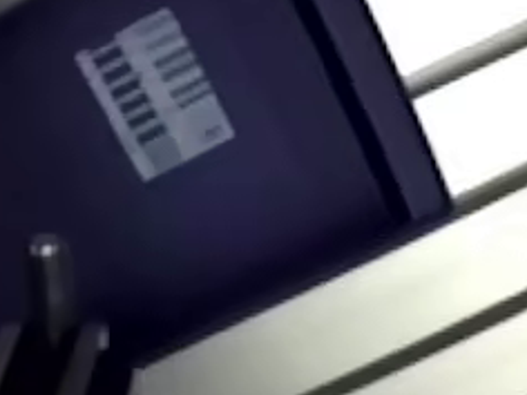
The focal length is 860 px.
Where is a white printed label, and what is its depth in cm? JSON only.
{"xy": [146, 79], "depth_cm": 28.2}
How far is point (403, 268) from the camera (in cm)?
32.0
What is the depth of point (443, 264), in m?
0.32
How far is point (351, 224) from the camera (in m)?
0.30
